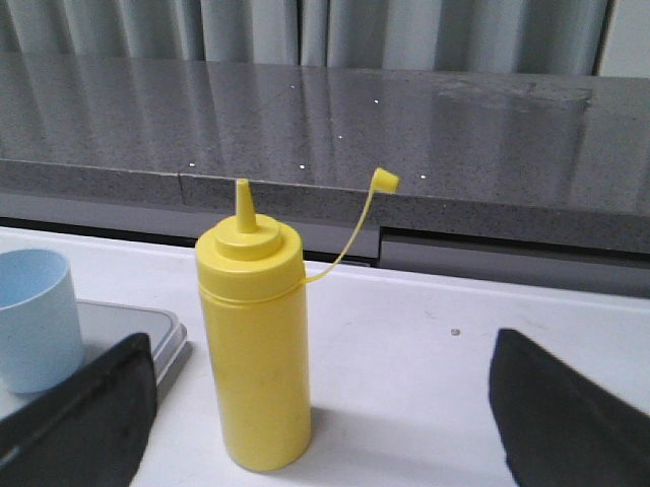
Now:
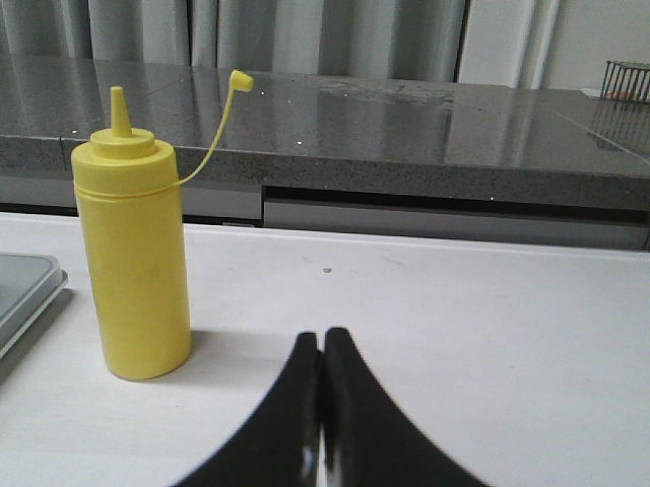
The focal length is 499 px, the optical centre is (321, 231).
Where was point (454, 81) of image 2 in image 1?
[595, 73]
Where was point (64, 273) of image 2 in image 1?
[183, 328]
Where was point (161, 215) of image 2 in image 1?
[287, 317]
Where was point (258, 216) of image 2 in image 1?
[374, 255]
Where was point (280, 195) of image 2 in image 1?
[400, 233]
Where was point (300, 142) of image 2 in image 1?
[423, 176]
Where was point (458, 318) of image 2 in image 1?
hidden
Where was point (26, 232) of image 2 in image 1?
[148, 267]
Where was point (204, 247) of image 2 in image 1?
[317, 292]
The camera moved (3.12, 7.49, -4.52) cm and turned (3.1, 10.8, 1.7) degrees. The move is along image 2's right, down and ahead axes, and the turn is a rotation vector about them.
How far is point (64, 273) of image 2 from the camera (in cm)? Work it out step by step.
Same point in image 1: (183, 328)
Lens distortion: small
With the camera's turn undone = (183, 328) rotated by (-3.1, -10.8, -1.7) degrees = (76, 371)
Disparity in y = 371 - 273 = 98 px
Pixels from centre = 371 - 231 = 140 px
Depth = (focal length * move down - pixels from centre * move ahead) / disparity = (499 * 7.49 - 140 * (-4.52)) / 98 = (3737.51 - (-632.8)) / 98 = 4370.31 / 98 = 44.6 cm
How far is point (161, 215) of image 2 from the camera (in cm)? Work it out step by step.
Same point in image 1: (287, 317)
Lens distortion: small
With the camera's turn undone = (287, 317) rotated by (-3.1, -10.8, -1.7) degrees = (192, 351)
Disparity in y = 351 - 215 = 136 px
Pixels from centre = 351 - 231 = 120 px
Depth = (focal length * move down - pixels from centre * move ahead) / disparity = (499 * 7.49 - 120 * (-4.52)) / 136 = (3737.51 - (-542.4)) / 136 = 4279.91 / 136 = 31.5 cm
